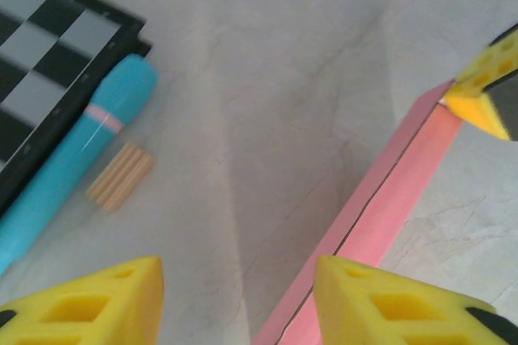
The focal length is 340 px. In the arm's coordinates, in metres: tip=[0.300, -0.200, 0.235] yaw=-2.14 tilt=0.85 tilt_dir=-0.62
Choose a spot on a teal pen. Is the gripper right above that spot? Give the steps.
Teal pen: at (66, 187)
Where the gripper would land: (222, 282)
Error right in the image ≈ -0.135 m
Error up in the image ≈ 0.075 m
Image right, in the arm's axes = (cos(yaw), sin(yaw)) = (cos(-2.14), sin(-2.14)) = (-0.539, -0.842)
Image up, in the arm's axes = (-sin(yaw), cos(yaw)) = (0.842, -0.539)
Move = error right × image right + error up × image up = -0.135 × (-0.539, -0.842) + 0.075 × (0.842, -0.539) = (0.136, 0.073) m
New position = tip + move = (0.300, -0.200) + (0.136, 0.073) = (0.436, -0.127) m
Distance to move = √(0.136² + 0.073²) = 0.154 m
Lined up (within 0.02 m)? 0.154 ≥ 0.02, so no
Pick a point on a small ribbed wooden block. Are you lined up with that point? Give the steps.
Small ribbed wooden block: at (120, 177)
Where the gripper would land: (222, 282)
Error right in the image ≈ -0.092 m
Error up in the image ≈ 0.087 m
Image right, in the arm's axes = (cos(yaw), sin(yaw)) = (cos(-2.14), sin(-2.14)) = (-0.539, -0.842)
Image up, in the arm's axes = (-sin(yaw), cos(yaw)) = (0.842, -0.539)
Move = error right × image right + error up × image up = -0.092 × (-0.539, -0.842) + 0.087 × (0.842, -0.539) = (0.123, 0.031) m
New position = tip + move = (0.300, -0.200) + (0.123, 0.031) = (0.423, -0.169) m
Distance to move = √(0.123² + 0.031²) = 0.127 m
Lined up (within 0.02 m)? 0.127 ≥ 0.02, so no
